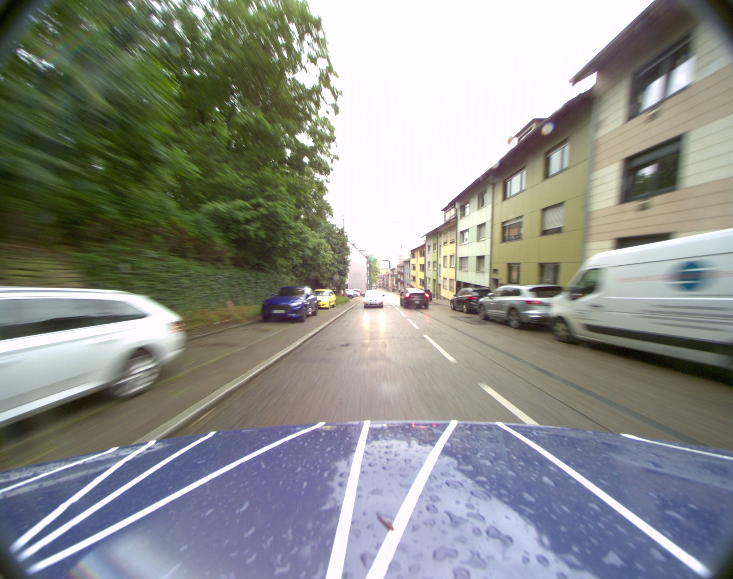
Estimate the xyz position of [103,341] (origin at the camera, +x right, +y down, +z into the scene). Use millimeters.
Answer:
(-3294, 610, 3211)

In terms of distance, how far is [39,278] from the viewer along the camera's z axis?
529cm

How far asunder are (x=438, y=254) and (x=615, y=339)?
3169cm

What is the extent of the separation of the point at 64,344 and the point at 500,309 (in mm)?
12040

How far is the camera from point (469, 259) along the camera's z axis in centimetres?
2378

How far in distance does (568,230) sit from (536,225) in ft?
7.91

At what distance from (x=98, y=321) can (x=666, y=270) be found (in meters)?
8.89

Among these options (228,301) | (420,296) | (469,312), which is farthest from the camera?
(420,296)

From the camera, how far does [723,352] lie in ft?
12.6

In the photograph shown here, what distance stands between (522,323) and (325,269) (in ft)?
61.4

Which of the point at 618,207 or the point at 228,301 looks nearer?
the point at 618,207

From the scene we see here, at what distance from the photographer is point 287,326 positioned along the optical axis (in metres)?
11.1

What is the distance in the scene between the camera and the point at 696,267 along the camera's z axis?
13.7ft

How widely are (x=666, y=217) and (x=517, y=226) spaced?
368 inches

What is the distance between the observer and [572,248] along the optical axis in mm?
11257

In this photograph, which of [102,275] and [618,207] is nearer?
[102,275]

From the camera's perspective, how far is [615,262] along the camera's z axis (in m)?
5.62

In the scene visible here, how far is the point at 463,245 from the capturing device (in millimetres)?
25443

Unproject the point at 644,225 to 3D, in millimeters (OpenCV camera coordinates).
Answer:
(8780, -2124, 8163)

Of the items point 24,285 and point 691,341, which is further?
point 24,285

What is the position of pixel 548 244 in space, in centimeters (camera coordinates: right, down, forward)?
(901, -239, 1283)

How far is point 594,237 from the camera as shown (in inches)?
397

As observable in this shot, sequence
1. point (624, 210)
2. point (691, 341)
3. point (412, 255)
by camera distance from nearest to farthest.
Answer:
1. point (691, 341)
2. point (624, 210)
3. point (412, 255)
